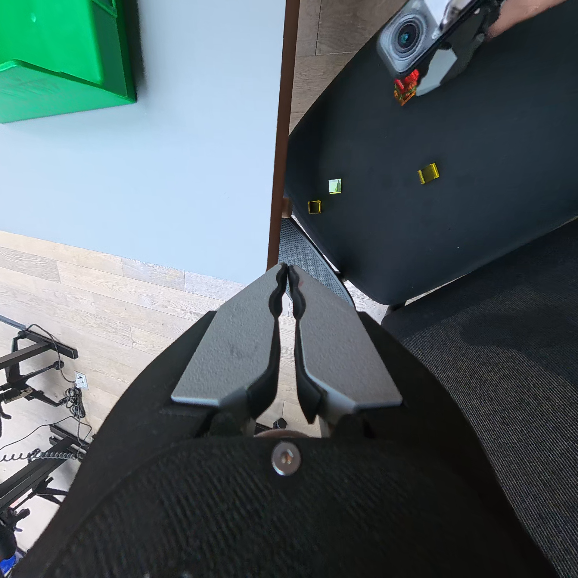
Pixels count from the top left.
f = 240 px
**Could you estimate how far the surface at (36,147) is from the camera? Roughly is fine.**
34 cm.

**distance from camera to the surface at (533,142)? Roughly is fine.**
40 cm.

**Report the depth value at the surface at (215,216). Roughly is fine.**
27 cm.

